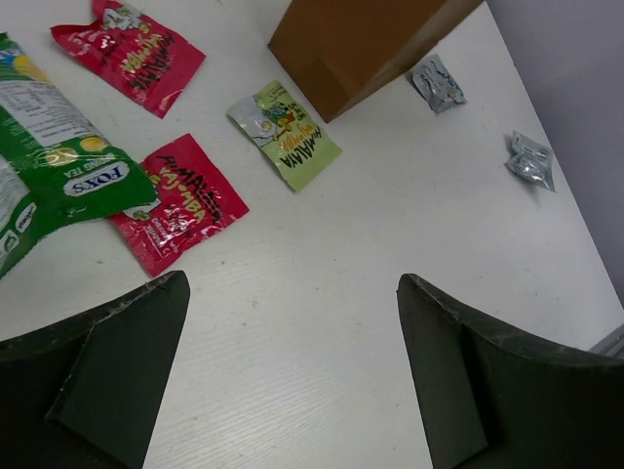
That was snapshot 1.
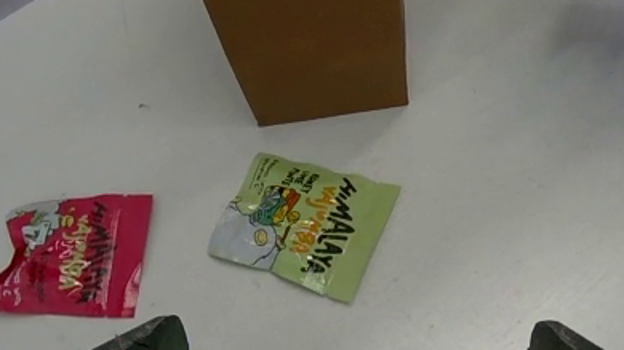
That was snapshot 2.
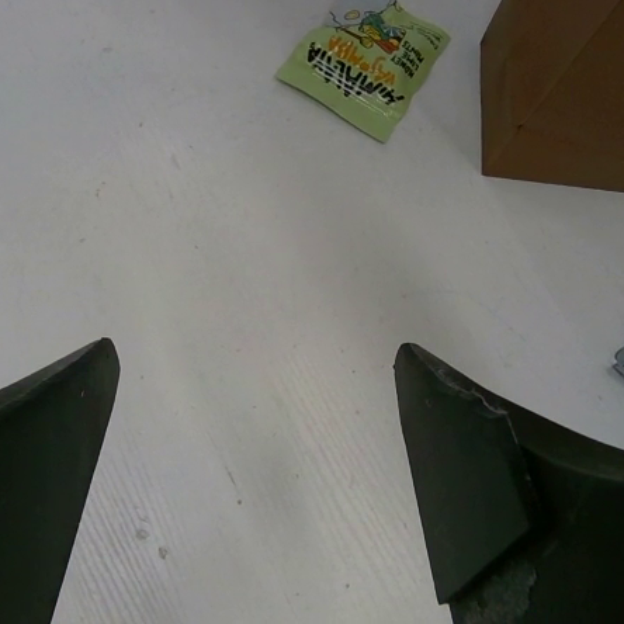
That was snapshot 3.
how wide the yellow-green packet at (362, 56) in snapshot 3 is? 8.4 cm
